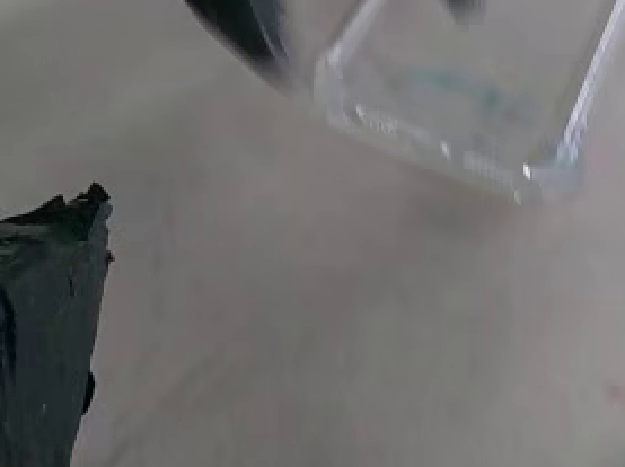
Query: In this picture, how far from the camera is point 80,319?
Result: 9 cm
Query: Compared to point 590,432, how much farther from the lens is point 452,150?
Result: 3 cm
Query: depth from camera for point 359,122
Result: 20 cm
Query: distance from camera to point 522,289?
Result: 18 cm
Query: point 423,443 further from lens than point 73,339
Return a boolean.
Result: true
